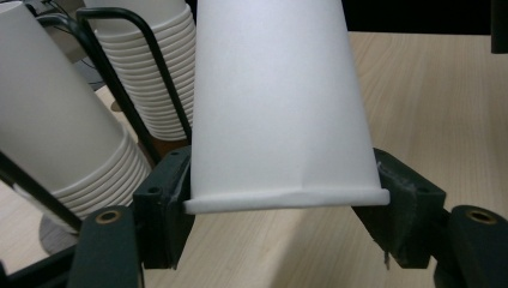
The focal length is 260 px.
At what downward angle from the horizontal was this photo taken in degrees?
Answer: 42°
